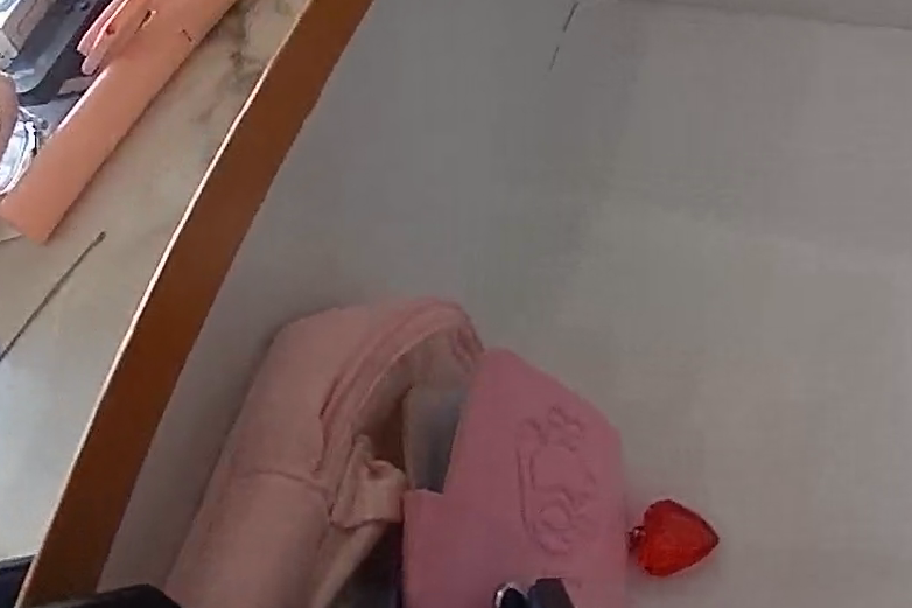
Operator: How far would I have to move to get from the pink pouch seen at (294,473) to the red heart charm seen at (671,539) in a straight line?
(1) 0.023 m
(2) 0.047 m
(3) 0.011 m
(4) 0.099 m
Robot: (4) 0.099 m
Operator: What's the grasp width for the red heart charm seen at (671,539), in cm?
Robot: 2.0 cm
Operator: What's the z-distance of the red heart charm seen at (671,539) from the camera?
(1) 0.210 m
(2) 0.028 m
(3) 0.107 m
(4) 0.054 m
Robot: (1) 0.210 m
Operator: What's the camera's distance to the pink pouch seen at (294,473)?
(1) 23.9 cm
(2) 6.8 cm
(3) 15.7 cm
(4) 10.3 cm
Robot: (3) 15.7 cm
